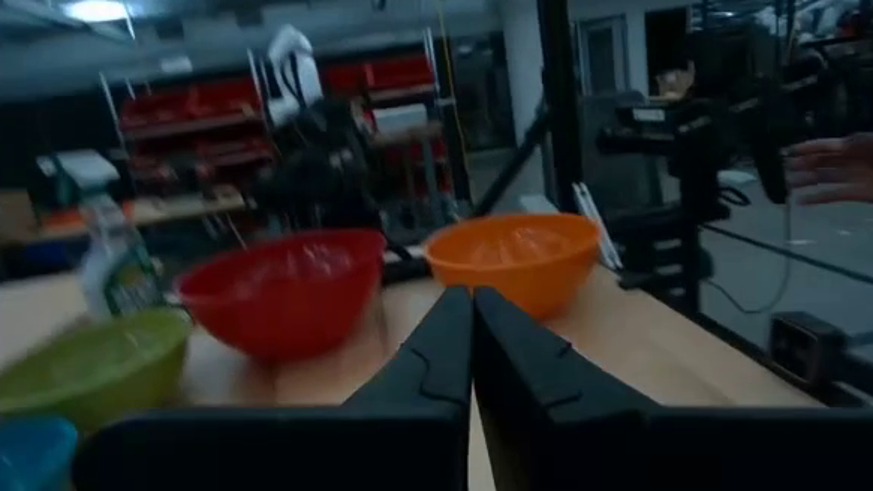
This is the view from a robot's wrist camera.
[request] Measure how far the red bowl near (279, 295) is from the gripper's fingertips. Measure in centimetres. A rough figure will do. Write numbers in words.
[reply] Forty-three centimetres.
